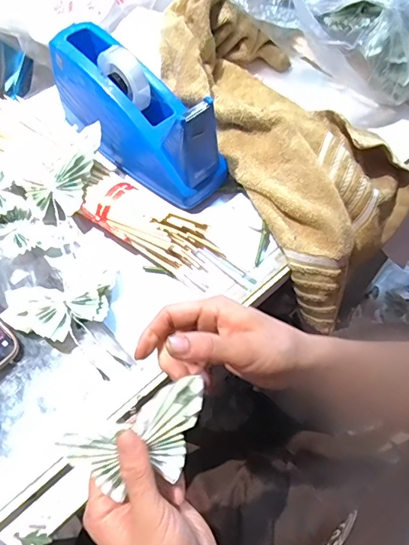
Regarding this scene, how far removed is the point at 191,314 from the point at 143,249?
124 millimetres

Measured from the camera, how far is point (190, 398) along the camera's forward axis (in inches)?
11.76

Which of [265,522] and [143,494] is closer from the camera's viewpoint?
[143,494]

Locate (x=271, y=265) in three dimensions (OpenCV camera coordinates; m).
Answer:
(0.067, -0.007, 0.432)

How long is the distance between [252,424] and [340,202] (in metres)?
0.34

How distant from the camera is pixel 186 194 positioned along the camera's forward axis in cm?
44.8

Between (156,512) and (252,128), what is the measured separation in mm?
364

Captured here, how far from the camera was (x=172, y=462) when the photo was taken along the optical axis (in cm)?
29.4

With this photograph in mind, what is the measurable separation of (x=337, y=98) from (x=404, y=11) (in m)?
0.13

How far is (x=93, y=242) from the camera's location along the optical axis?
0.45 metres

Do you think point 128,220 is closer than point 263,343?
No

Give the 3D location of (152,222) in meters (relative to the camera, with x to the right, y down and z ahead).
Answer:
(-0.050, -0.048, 0.416)

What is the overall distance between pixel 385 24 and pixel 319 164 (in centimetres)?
15.9

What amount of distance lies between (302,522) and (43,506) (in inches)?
11.10

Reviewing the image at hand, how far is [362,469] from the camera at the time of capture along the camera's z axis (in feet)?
1.96

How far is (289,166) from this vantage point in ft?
1.46

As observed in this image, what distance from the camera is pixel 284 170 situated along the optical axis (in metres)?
0.45

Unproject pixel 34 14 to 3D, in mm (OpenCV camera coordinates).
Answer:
(-286, -436, 735)

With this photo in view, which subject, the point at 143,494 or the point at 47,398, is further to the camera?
the point at 47,398

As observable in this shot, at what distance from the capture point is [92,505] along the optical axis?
28.6 cm

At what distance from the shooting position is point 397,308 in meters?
0.82

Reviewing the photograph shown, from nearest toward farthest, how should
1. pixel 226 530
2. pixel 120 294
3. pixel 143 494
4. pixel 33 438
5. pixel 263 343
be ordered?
pixel 143 494
pixel 263 343
pixel 33 438
pixel 120 294
pixel 226 530

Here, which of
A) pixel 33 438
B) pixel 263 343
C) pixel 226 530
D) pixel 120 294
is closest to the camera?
pixel 263 343
